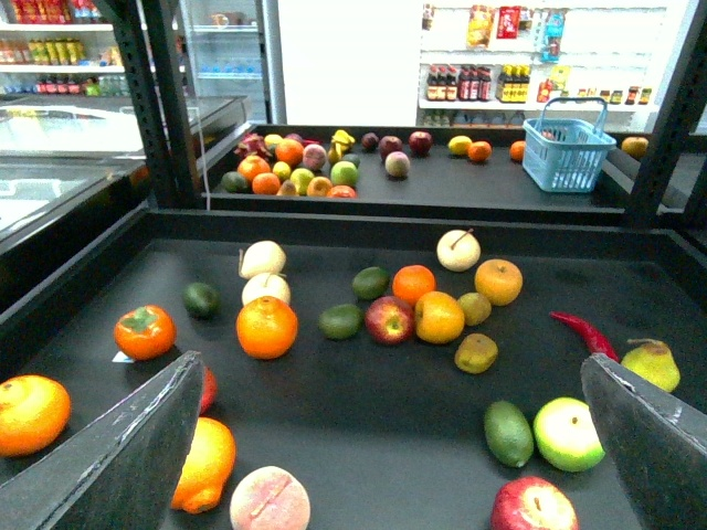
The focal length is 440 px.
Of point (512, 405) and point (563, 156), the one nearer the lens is point (512, 405).
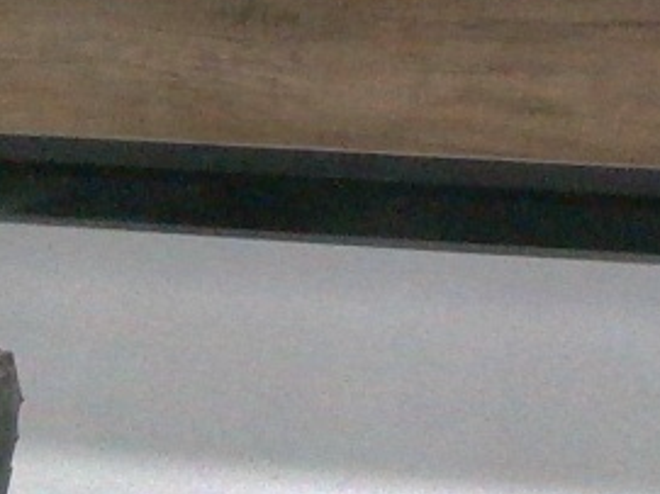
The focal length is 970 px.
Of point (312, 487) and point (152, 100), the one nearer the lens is point (312, 487).
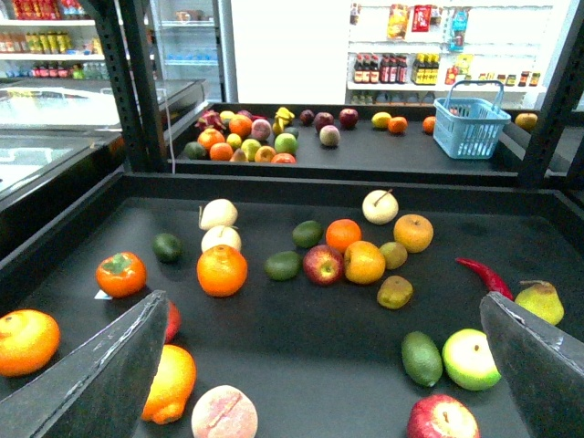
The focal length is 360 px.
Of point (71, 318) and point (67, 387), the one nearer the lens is point (67, 387).
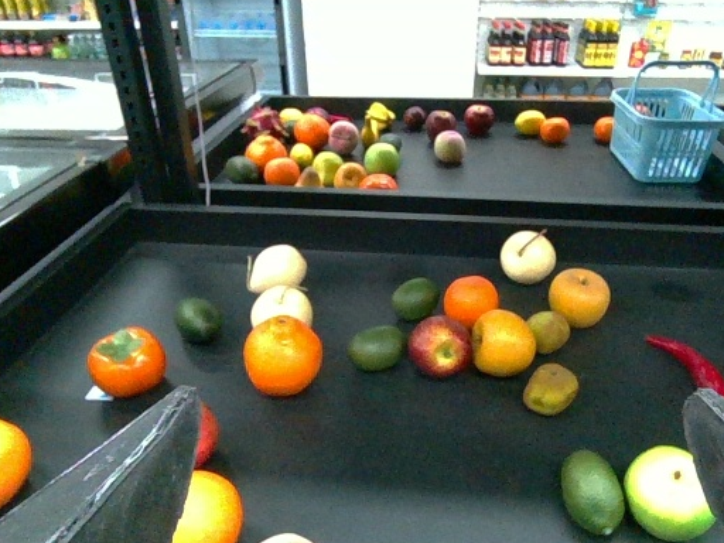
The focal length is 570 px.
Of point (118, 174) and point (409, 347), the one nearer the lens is point (409, 347).
